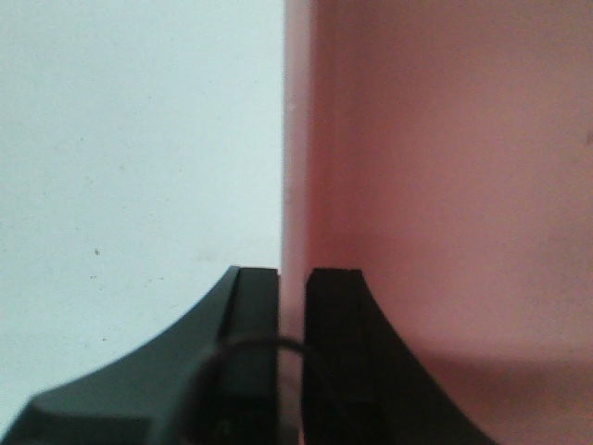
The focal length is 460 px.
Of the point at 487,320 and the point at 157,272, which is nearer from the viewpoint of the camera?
the point at 487,320

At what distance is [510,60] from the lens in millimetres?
147

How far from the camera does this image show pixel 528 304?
0.157 metres

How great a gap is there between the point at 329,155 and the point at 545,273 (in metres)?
0.084

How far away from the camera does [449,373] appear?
0.159 m

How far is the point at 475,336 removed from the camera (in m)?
0.156

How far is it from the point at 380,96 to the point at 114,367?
12.1cm

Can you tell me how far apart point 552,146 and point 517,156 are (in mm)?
13

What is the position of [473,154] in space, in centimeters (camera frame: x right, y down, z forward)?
(6.1, -1.5, 15.0)

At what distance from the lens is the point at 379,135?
0.159 meters

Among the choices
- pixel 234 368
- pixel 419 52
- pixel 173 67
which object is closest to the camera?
pixel 234 368

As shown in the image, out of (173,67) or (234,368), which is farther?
(173,67)

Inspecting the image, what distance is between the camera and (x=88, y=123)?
21.4 cm

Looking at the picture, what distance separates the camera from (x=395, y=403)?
6.8 cm

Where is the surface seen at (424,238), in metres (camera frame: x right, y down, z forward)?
(0.047, 0.013, 0.155)

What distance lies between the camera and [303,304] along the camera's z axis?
0.317 ft

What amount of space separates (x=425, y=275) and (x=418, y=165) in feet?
0.124

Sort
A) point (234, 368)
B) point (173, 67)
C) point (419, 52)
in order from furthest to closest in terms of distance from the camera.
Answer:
1. point (173, 67)
2. point (419, 52)
3. point (234, 368)

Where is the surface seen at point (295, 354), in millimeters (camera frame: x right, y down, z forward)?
(2, 28, 84)

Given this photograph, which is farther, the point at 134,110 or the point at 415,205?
the point at 134,110

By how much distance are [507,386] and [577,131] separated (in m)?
0.089

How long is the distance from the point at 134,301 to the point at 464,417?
195 millimetres

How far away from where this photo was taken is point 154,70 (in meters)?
0.209
